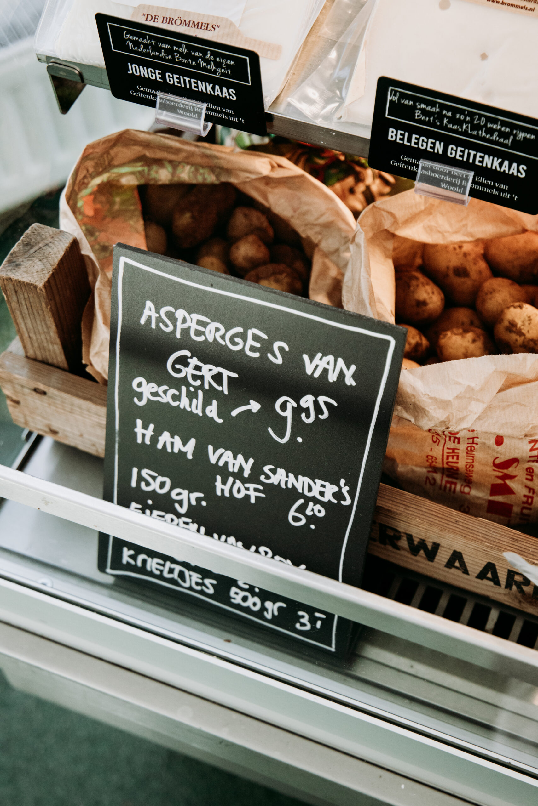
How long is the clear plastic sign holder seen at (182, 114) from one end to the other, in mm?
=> roughly 40 mm
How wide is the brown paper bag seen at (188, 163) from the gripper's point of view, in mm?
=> roughly 240 mm
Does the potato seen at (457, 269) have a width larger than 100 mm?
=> no
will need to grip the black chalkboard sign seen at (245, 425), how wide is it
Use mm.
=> roughly 226 mm
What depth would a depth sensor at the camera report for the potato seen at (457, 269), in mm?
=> roughly 850 mm
